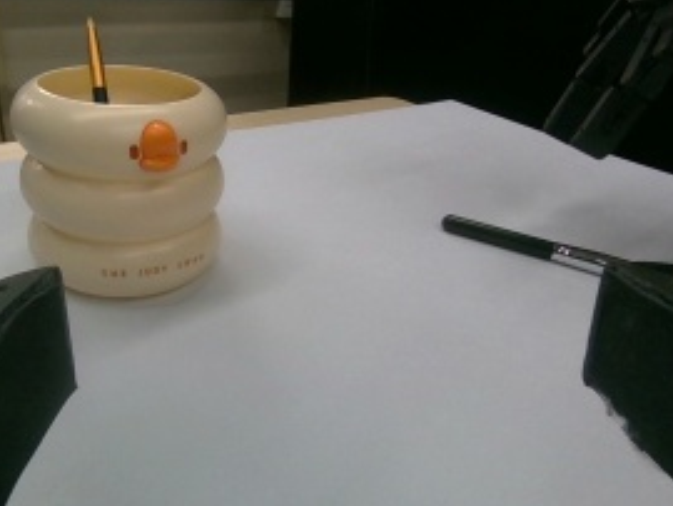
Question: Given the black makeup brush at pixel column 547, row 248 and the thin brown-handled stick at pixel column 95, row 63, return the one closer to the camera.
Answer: the thin brown-handled stick

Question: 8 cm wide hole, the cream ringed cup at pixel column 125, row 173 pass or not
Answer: no

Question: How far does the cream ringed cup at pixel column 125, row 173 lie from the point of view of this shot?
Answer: approx. 23.6 cm

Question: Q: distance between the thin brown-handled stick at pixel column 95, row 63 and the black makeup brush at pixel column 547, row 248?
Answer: approx. 29.8 cm

